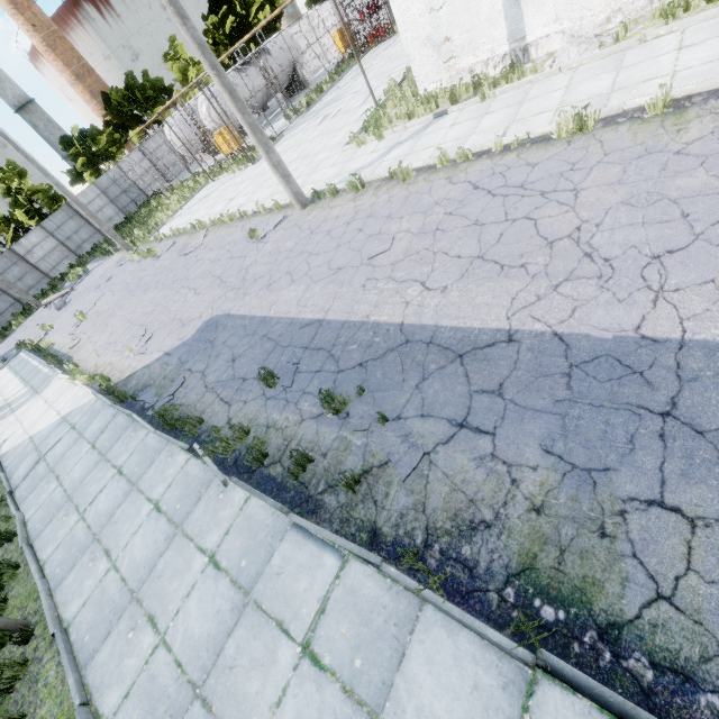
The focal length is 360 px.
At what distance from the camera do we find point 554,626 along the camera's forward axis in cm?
295

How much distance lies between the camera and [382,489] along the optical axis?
14.5 feet

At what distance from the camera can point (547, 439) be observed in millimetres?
3865

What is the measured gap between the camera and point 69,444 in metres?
9.59

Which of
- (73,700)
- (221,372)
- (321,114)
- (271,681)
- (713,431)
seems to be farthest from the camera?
(321,114)

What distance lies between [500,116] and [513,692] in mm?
11302

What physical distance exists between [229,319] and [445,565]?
8.02m

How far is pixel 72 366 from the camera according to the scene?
1320cm

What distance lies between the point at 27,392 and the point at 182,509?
1360 centimetres

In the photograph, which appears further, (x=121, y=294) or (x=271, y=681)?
(x=121, y=294)

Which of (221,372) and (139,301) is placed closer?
(221,372)

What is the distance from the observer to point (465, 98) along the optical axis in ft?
37.1

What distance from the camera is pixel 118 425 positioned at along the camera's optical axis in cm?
890

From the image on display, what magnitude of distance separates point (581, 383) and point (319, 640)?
13.0ft

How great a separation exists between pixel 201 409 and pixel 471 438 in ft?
18.6

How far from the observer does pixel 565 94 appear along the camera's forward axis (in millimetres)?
8273

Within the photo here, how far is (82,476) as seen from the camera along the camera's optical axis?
8.17 meters

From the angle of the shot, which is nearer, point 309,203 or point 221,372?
point 221,372

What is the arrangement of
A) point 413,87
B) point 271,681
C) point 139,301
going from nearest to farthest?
1. point 271,681
2. point 413,87
3. point 139,301

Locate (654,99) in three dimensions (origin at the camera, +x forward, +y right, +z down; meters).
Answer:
(6.24, 5.12, -4.52)

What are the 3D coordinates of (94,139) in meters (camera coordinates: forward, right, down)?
(33.31, -24.52, -20.35)

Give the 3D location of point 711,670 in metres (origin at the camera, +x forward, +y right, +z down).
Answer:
(2.44, 2.39, 2.11)

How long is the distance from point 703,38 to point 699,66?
3.93 feet
